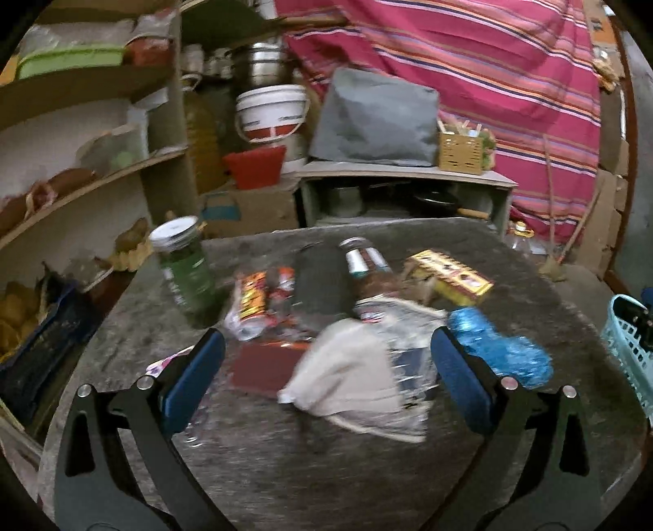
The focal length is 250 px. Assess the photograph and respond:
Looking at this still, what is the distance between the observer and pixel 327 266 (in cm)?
22.1

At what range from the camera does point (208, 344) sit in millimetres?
88

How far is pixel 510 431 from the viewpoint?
0.04m

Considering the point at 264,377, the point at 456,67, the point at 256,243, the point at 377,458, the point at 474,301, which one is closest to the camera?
the point at 377,458

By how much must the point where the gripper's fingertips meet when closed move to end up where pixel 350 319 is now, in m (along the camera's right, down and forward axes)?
(0.020, 0.014, 0.076)

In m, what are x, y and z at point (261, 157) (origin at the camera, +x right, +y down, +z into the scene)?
(-0.210, -0.327, 0.744)

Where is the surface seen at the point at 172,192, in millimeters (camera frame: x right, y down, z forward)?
(-532, -233, 734)

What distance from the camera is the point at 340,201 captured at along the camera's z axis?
2.988 feet

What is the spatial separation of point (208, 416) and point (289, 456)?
0.273 ft

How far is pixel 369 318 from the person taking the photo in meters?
0.21

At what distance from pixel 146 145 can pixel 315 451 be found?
0.83m

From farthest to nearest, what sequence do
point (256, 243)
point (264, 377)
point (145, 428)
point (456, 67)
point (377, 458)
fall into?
point (456, 67)
point (256, 243)
point (264, 377)
point (377, 458)
point (145, 428)

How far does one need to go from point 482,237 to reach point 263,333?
0.41m

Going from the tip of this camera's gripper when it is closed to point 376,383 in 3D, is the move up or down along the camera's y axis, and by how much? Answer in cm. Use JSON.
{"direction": "down", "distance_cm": 5.5}

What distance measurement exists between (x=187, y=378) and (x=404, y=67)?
1.24m

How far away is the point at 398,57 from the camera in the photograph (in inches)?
32.15

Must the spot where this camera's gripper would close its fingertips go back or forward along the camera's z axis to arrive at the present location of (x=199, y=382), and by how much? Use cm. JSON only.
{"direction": "back", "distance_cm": 5.4}

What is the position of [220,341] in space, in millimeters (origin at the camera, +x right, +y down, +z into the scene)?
(-45, 35, 97)

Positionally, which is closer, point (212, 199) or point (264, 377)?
point (264, 377)

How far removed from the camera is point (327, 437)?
0.16 meters

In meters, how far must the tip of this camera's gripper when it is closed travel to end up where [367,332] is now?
0.06

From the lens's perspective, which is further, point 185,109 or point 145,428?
point 185,109

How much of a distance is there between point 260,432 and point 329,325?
0.11 m

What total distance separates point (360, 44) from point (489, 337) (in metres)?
1.19

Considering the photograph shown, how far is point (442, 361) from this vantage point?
9.4 centimetres

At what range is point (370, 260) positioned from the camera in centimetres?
29.3

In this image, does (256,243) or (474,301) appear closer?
(474,301)
